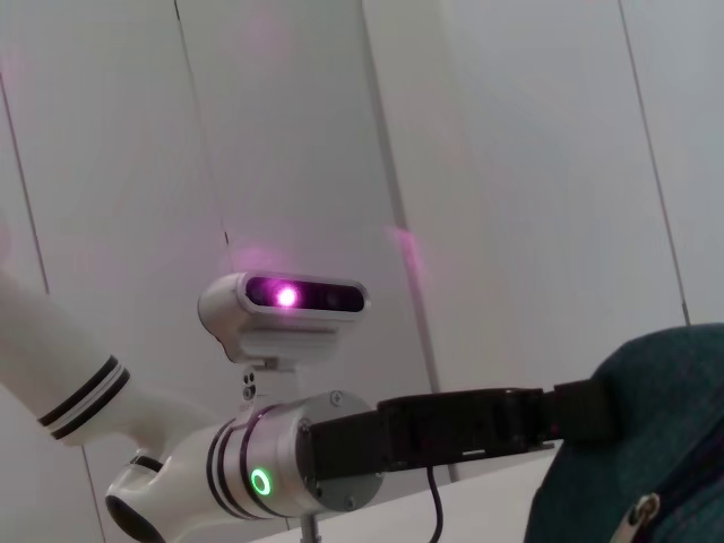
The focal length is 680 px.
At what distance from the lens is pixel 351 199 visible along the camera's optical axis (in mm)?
1446

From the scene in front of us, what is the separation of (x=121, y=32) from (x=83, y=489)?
3.020 feet

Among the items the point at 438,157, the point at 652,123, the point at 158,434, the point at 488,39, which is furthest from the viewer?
the point at 438,157

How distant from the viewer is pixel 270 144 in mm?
1427

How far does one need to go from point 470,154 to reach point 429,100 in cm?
17.0

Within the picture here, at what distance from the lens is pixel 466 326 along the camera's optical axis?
4.033 ft

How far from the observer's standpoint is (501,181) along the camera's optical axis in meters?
0.967

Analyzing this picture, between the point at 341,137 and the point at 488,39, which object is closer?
the point at 488,39

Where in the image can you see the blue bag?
[644,454]

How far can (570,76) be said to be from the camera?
76.7 cm

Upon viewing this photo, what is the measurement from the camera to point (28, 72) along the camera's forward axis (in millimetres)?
1370

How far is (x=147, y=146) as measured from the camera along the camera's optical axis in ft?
4.580

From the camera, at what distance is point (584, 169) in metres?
0.779

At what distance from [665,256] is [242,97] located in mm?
986

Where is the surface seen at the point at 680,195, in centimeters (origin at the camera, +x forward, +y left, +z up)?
(65.0, -29.2, 7.4)

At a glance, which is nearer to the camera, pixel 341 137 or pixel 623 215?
pixel 623 215

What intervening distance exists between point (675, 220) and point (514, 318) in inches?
15.33

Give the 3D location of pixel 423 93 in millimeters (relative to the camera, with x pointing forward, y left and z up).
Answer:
(1189, -93, 313)
